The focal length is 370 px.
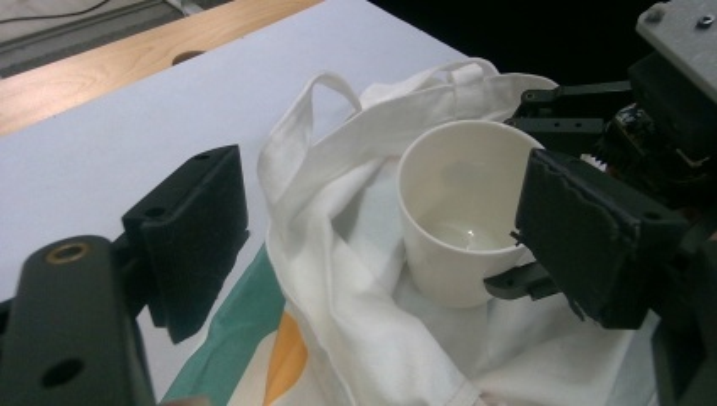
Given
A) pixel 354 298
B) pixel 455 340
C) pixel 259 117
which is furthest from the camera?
pixel 259 117

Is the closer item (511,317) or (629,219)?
(629,219)

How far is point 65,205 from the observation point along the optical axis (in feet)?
0.845

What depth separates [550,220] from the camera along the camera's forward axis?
8.9cm

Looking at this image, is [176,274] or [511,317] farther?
[511,317]

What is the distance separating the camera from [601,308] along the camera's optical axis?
0.246 ft

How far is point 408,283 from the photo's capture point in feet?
0.820

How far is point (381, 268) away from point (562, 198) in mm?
153

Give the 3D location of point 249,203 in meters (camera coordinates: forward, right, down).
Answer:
(0.280, -0.082, 0.001)

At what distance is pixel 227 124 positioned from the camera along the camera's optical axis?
1.076 ft

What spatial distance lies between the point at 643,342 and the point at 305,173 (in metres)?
0.239

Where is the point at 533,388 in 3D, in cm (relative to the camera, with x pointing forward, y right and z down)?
(18.3, 8.9, 9.4)

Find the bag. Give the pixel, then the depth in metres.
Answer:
(339, 279), 0.200 metres

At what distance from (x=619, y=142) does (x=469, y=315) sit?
0.442ft

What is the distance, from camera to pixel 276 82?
37.4cm

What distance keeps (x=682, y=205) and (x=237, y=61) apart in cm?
38.2

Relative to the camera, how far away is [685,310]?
6.2 centimetres

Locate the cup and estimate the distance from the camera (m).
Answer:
(454, 210), 0.237 m

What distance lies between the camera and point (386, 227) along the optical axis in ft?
0.789
